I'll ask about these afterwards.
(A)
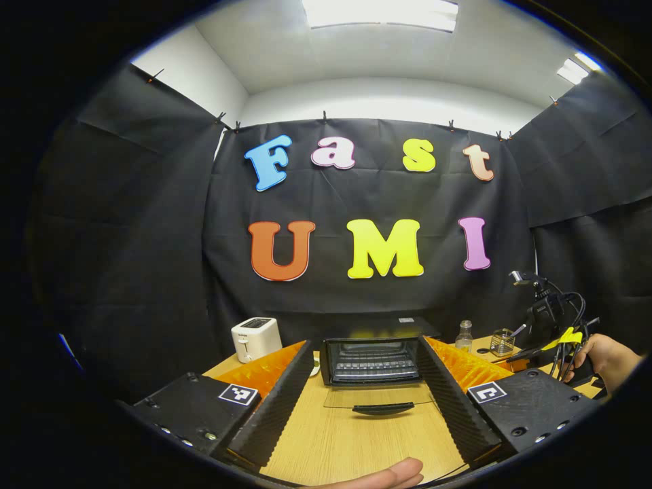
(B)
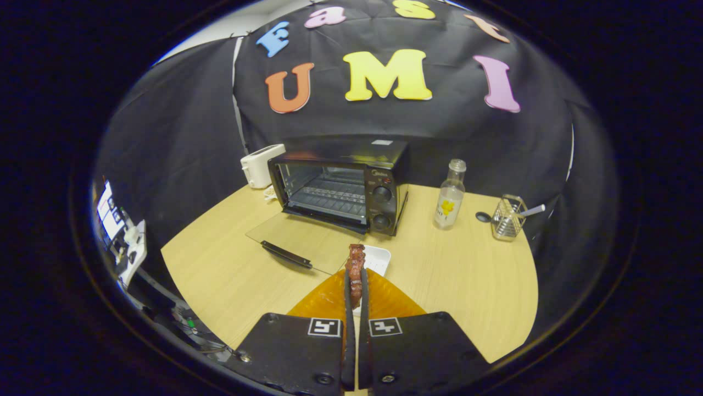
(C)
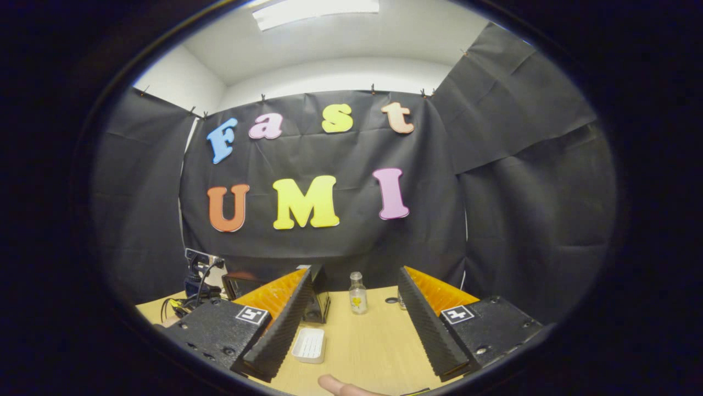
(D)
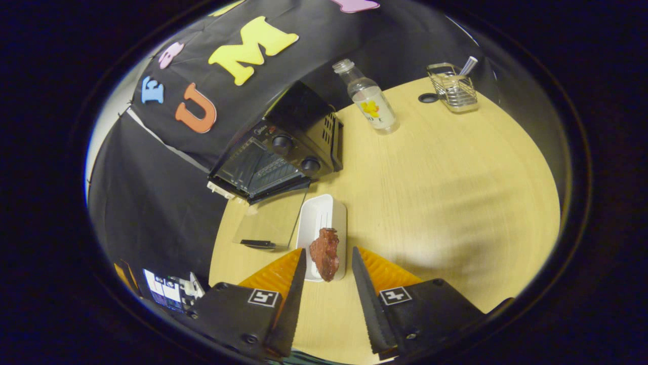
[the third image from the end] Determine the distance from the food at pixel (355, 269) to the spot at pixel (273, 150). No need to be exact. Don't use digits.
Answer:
eighty-one centimetres
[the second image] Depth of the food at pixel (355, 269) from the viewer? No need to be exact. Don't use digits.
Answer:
fourteen centimetres
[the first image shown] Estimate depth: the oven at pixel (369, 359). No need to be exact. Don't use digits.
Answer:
sixty-two centimetres
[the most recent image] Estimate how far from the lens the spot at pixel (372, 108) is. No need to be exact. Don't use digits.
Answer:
twenty-seven centimetres
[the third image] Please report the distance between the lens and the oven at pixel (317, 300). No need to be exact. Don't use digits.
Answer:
forty-eight centimetres
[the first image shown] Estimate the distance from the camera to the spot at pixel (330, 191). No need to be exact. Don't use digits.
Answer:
one hundred centimetres
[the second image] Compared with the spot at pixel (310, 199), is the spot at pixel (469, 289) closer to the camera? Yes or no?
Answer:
yes
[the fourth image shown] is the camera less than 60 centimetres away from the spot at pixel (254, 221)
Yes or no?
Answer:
yes
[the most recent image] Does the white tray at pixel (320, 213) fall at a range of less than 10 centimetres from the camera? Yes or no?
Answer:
no
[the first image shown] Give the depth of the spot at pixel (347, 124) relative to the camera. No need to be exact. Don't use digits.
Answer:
one hundred seven centimetres
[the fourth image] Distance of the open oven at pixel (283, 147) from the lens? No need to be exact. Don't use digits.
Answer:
twenty-seven centimetres
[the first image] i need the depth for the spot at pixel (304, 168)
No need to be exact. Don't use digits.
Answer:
one hundred four centimetres
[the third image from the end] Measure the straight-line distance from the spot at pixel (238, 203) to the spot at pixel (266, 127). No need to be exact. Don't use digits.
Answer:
forty-eight centimetres
